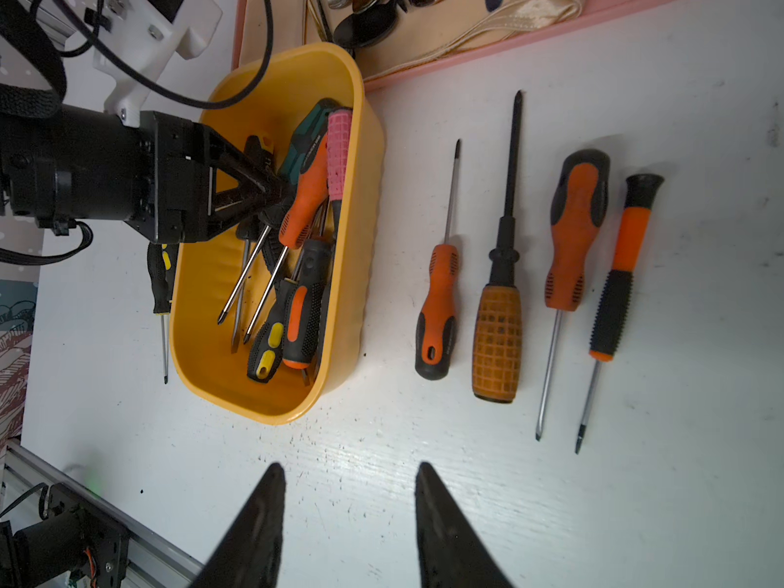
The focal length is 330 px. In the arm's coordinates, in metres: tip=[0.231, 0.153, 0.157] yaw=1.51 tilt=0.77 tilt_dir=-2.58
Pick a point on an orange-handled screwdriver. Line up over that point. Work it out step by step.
Orange-handled screwdriver: at (436, 327)
Where the gripper would land: (454, 400)
Gap right in the image ≈ -0.004 m
Gap up in the image ≈ 0.045 m
Image right, in the arm's axes = (cos(yaw), sin(yaw)) = (cos(1.51), sin(1.51)) = (0.061, 0.998)
Image up, in the arm's axes = (-sin(yaw), cos(yaw)) = (-0.998, 0.061)
Move = gap right × image right + gap up × image up = -0.004 × (0.061, 0.998) + 0.045 × (-0.998, 0.061) = (-0.045, -0.001) m
New position = tip + move = (0.231, 0.153) + (-0.045, -0.001) = (0.186, 0.152) m
Distance to move = √((-0.045)² + (-0.001)²) = 0.045 m
Lined up to begin with (within 0.02 m)? 0.045 ≥ 0.02, so no
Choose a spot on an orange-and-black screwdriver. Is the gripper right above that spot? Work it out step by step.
Orange-and-black screwdriver: at (642, 182)
Where the gripper would land: (454, 400)
Gap right in the image ≈ 0.104 m
Gap up in the image ≈ 0.116 m
Image right, in the arm's axes = (cos(yaw), sin(yaw)) = (cos(1.51), sin(1.51)) = (0.061, 0.998)
Image up, in the arm's axes = (-sin(yaw), cos(yaw)) = (-0.998, 0.061)
Move = gap right × image right + gap up × image up = 0.104 × (0.061, 0.998) + 0.116 × (-0.998, 0.061) = (-0.109, 0.111) m
New position = tip + move = (0.231, 0.153) + (-0.109, 0.111) = (0.122, 0.264) m
Distance to move = √((-0.109)² + 0.111²) = 0.156 m
Lined up (within 0.02 m)? 0.156 ≥ 0.02, so no
